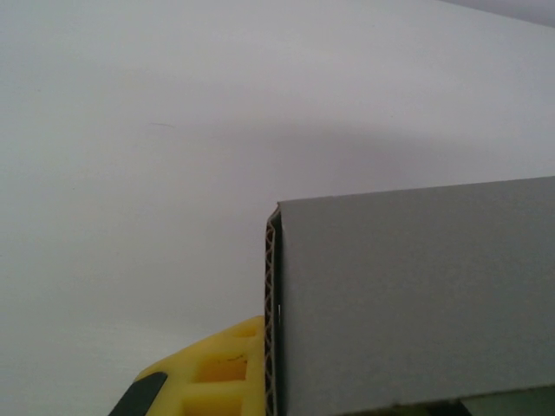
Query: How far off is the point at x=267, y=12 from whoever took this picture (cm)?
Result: 35.1
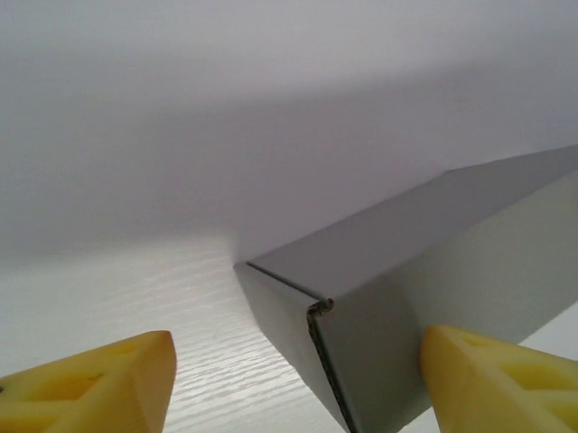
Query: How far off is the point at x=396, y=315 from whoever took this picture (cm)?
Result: 9.5
